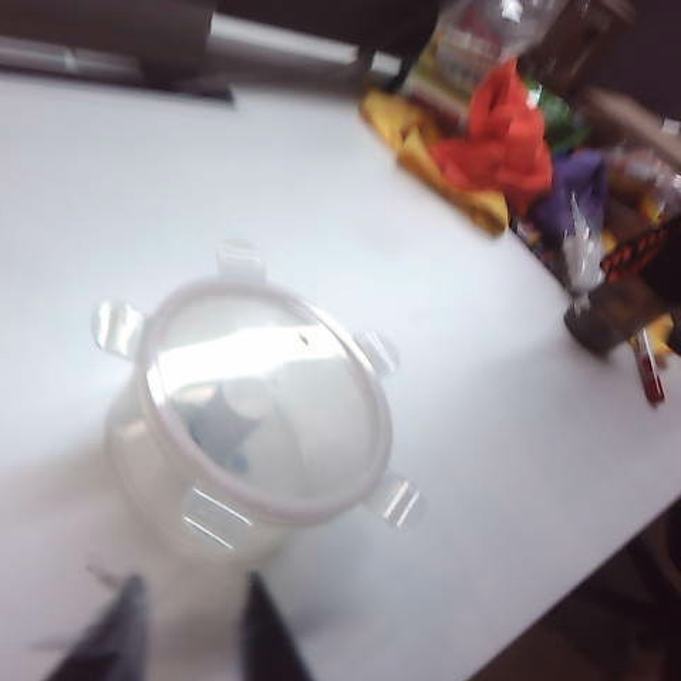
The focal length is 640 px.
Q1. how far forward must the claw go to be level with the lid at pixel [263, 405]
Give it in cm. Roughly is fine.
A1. roughly 25 centimetres

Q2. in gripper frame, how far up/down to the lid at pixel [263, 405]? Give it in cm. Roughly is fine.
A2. down 14 centimetres

